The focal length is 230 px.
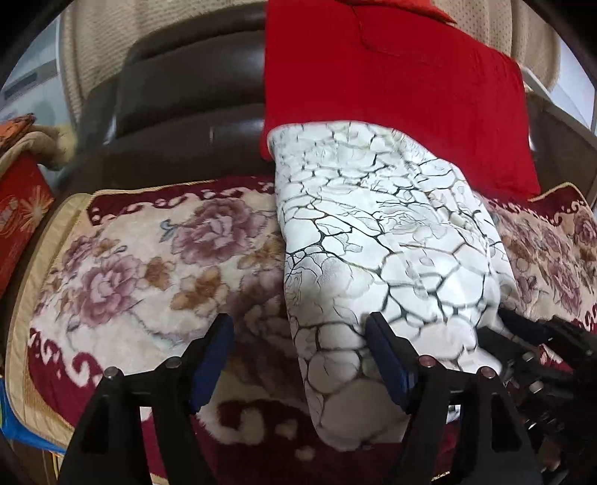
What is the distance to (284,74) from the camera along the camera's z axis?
383 mm

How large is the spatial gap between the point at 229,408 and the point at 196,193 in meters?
0.372

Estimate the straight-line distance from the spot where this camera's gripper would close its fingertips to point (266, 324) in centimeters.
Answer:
7.8

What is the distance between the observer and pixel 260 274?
25.1 cm

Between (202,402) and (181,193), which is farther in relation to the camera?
(181,193)

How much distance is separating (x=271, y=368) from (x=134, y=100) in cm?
72.6

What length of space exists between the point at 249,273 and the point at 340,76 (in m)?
0.468

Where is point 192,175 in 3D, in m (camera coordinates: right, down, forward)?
(-0.233, -0.182, 0.451)

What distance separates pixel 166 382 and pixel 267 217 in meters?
0.283

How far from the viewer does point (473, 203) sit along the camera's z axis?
0.640ft

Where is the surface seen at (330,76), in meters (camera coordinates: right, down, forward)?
(0.072, -0.400, 0.391)

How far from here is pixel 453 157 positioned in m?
0.447

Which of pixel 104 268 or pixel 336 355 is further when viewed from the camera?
pixel 104 268

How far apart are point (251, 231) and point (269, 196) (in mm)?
87

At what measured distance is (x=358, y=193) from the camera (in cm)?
21.4

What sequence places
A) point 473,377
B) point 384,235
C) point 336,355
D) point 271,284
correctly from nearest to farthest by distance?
1. point 473,377
2. point 336,355
3. point 384,235
4. point 271,284

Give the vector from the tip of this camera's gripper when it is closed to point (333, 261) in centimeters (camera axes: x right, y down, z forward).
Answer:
(2.5, -3.2, 2.6)

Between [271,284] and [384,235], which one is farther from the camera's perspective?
[271,284]

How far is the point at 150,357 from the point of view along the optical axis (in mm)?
188

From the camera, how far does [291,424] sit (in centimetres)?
13.9

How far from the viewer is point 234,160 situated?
0.450 metres

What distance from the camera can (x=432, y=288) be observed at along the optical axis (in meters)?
0.135

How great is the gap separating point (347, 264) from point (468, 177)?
561mm

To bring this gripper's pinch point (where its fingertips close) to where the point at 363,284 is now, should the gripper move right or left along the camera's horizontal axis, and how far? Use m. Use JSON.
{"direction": "right", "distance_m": 0.042}

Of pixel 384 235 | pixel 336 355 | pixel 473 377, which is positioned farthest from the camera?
pixel 384 235

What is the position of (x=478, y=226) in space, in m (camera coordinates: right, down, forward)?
(0.183, -0.031, 0.177)

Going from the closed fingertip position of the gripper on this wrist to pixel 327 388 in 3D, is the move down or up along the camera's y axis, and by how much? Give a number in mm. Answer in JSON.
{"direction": "down", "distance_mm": 35}
